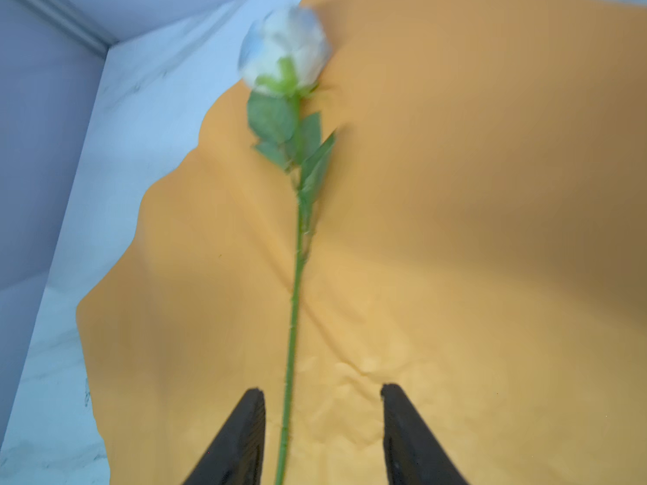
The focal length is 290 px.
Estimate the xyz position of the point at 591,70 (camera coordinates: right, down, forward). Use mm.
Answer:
(168, -101, 181)

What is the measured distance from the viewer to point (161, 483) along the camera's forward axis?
27.5 cm

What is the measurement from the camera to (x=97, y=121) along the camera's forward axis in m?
0.457

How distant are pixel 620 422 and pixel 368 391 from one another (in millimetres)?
131

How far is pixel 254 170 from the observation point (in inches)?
11.39

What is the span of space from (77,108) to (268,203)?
454 millimetres

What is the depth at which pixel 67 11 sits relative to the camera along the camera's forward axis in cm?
44.3

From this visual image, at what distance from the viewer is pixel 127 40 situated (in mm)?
487

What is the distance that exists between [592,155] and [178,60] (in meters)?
0.452

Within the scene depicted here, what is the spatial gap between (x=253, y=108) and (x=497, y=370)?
26.8 cm

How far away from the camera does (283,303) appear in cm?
24.9

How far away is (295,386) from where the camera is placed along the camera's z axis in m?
0.232

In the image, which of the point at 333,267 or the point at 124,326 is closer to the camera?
the point at 333,267

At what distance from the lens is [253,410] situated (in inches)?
3.24

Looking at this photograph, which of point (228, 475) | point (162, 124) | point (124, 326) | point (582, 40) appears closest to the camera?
point (228, 475)

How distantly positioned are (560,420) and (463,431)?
0.164ft

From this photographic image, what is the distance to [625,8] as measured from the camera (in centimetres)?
17.8

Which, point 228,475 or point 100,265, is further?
point 100,265

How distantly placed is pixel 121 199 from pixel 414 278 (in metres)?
0.388

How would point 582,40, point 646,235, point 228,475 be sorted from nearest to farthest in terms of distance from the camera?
point 228,475 < point 646,235 < point 582,40

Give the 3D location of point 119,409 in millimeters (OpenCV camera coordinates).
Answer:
(-219, 167, 317)

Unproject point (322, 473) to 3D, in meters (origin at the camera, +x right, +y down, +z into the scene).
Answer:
(-0.001, 0.153, 0.212)
